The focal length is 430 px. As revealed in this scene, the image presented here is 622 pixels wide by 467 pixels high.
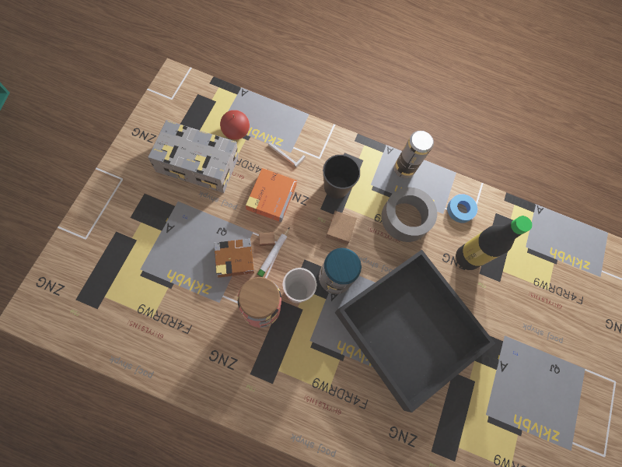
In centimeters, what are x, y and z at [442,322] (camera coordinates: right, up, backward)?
(28.3, -19.3, -93.2)

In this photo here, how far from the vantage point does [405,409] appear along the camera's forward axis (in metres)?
0.849

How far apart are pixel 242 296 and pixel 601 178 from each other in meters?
1.775

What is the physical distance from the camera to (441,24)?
2047 mm

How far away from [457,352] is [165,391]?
0.602 meters

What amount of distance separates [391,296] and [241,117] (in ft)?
1.728

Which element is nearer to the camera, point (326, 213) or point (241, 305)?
point (241, 305)

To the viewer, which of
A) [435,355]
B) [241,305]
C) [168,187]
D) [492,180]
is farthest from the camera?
[492,180]

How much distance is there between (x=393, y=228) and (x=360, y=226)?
7.7cm

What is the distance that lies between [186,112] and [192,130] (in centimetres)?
12.0

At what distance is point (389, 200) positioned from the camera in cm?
96.3

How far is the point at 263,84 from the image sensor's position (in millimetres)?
1856

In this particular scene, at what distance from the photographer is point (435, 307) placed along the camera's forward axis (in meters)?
0.941

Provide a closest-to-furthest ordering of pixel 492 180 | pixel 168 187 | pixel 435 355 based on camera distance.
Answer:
pixel 435 355 → pixel 168 187 → pixel 492 180

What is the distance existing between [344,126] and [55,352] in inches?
53.33

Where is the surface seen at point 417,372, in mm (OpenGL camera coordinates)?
(220, -288, -894)

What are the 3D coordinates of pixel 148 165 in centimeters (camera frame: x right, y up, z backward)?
(-37.3, 15.7, -99.2)

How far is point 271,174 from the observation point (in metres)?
0.981

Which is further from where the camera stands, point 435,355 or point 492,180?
point 492,180

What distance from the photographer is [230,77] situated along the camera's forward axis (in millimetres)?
1852

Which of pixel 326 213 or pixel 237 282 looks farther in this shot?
pixel 326 213

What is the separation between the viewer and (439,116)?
1881 millimetres

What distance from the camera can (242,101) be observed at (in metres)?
1.067
